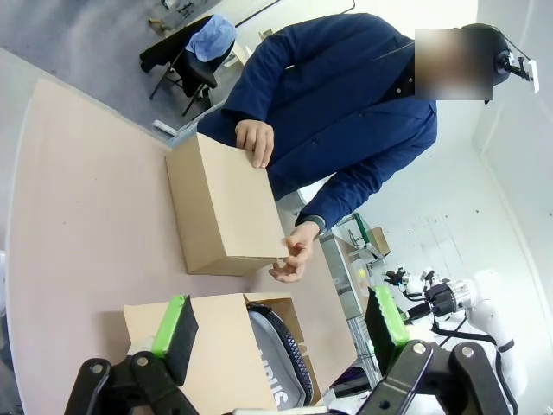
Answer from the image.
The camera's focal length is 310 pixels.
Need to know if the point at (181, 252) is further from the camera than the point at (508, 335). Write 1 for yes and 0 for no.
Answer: 0
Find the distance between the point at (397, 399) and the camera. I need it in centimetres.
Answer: 7 cm
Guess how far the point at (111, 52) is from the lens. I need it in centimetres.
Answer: 169 cm
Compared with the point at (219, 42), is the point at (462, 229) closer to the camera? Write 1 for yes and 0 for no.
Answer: 0
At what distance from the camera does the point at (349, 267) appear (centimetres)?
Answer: 213 cm
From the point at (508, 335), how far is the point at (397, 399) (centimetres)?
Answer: 91 cm
